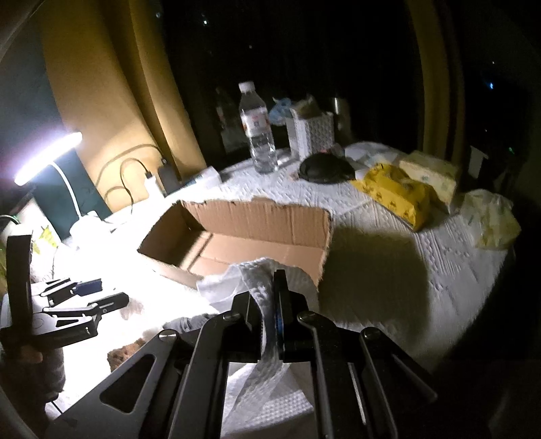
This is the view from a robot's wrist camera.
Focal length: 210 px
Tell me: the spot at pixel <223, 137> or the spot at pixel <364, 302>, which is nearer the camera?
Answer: The spot at pixel <364, 302>
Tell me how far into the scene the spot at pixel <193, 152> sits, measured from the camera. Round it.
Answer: 0.49 metres
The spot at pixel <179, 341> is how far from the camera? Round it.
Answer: 0.07 metres
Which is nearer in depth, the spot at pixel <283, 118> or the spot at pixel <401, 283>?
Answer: The spot at pixel <401, 283>
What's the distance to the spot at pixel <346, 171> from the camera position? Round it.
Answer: 0.42 metres
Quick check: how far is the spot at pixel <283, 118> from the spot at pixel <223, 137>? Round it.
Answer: 0.18 metres
